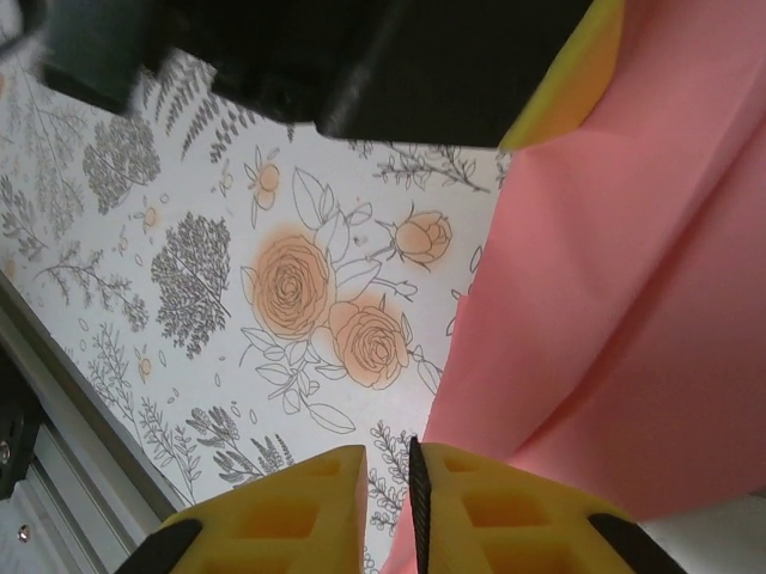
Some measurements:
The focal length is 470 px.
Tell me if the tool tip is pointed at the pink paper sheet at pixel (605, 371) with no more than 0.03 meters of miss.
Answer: No.
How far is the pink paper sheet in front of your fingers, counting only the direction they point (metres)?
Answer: 0.026 meters.
